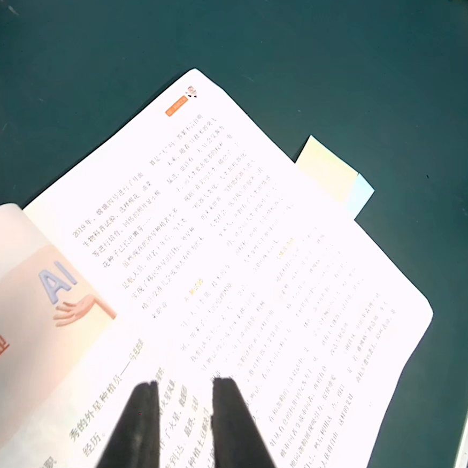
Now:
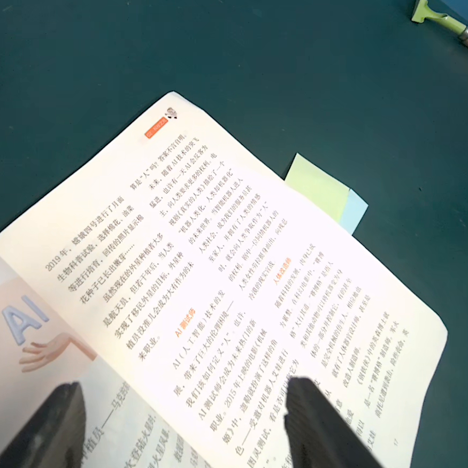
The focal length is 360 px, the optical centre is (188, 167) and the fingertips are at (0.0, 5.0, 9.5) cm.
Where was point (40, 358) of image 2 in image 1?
[70, 316]
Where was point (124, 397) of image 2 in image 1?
[139, 351]
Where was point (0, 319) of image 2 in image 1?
[37, 280]
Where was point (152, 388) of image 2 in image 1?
[162, 344]
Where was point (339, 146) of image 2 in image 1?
[352, 130]
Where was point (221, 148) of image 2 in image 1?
[236, 129]
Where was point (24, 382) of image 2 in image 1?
[58, 334]
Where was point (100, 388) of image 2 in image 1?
[119, 343]
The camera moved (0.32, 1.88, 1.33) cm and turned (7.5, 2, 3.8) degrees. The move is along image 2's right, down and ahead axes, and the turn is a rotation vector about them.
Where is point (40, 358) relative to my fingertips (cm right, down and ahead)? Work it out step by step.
Same point in image 1: (70, 316)
Lens distortion: small
With the camera's turn undone = (70, 316) rotated by (-7.5, -2, -3.8) degrees = (60, 386)
Disparity in y = 386 - 358 = 28 px
Pixels from centre = 386 - 167 = 219 px
Depth = (focal length · move down - pixels from centre · move ahead) / disparity = (360 · 1.88 - 219 · 1.33) / 28 = (676.8 - 291.27) / 28 = 385.53 / 28 = 13.8 cm
Right of the camera ≈ -5.7 cm
Down from the camera ≈ 6.8 cm
Offset = (right, down, depth) - fingertips = (-5.7, 6.8, 13.8) - (0.0, 5.0, 9.5) = (-5.7, 1.8, 4.3) cm
Is that point where the fingertips would close? no
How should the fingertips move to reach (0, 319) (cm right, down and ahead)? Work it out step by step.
Same point in image 1: (37, 280)
Lens distortion: small
With the camera's turn undone = (37, 280) rotated by (-7.5, -2, -3.8) degrees = (23, 348)
Disparity in y = 348 - 319 = 29 px
Pixels from centre = 348 - 167 = 181 px
Depth = (focal length · move down - pixels from centre · move ahead) / disparity = (360 · 1.88 - 181 · 1.33) / 29 = (676.8 - 240.73) / 29 = 436.07 / 29 = 15.0 cm
Right of the camera ≈ -7.8 cm
Down from the camera ≈ 5.9 cm
Offset = (right, down, depth) - fingertips = (-7.8, 5.9, 15.0) - (0.0, 5.0, 9.5) = (-7.8, 0.9, 5.5) cm
Is that point where the fingertips would close? no
